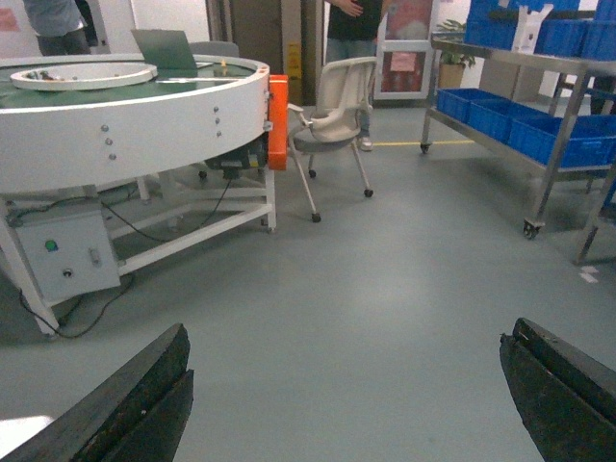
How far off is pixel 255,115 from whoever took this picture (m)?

I'd estimate 1.614 m.

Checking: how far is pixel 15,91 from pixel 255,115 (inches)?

My estimate is 36.7 in.

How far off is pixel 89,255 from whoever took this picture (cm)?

Its depth is about 136.9 cm.

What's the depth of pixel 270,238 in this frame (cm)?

Depth: 210.5 cm.

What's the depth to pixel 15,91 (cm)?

151.8 cm, roughly.

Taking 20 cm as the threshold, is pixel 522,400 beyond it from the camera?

no

